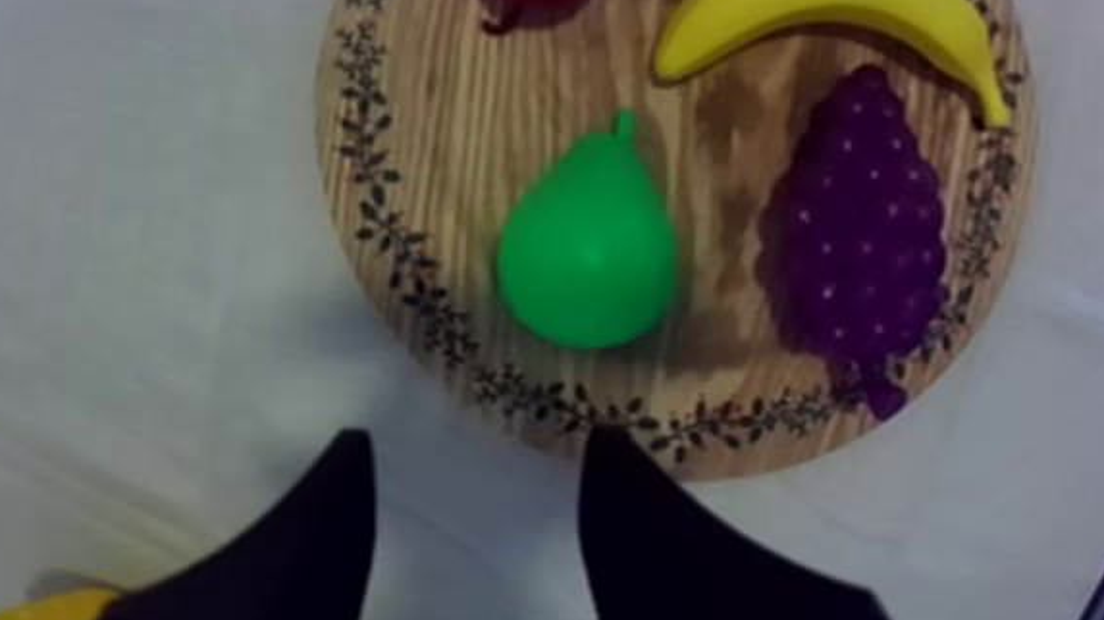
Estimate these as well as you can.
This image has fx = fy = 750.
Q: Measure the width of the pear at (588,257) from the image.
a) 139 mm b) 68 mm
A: b
